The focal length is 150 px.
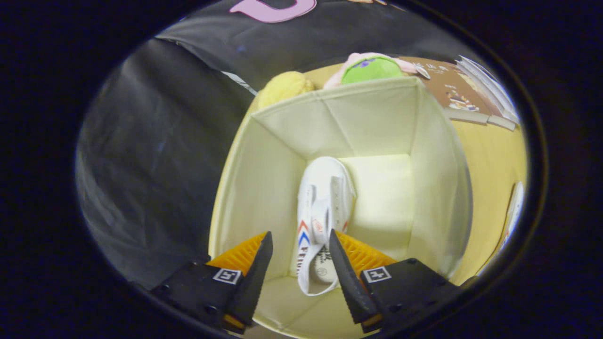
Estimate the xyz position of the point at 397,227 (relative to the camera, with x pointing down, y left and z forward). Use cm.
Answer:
(8.7, -13.6, 18.6)

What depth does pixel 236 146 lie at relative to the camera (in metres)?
0.153

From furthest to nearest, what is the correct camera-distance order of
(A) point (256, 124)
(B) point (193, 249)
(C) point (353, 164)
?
(B) point (193, 249), (C) point (353, 164), (A) point (256, 124)

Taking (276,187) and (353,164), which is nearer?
(276,187)

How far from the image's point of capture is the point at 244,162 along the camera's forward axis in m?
0.160

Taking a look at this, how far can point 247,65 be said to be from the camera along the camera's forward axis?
0.512m

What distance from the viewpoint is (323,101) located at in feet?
0.433

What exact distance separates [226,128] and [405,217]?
27.85 inches

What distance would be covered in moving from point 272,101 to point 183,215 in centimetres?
55.9

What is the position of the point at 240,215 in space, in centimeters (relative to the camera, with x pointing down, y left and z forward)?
(4.9, 6.9, 14.9)

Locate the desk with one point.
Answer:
(490, 165)

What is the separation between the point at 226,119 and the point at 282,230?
0.622 m

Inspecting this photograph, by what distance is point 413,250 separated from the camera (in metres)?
0.135

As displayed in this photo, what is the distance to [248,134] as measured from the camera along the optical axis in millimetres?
163

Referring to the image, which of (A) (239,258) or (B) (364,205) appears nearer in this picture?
(A) (239,258)

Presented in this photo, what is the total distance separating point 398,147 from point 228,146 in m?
0.625

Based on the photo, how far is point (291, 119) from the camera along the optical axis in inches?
6.62

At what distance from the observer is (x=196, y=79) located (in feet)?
1.412
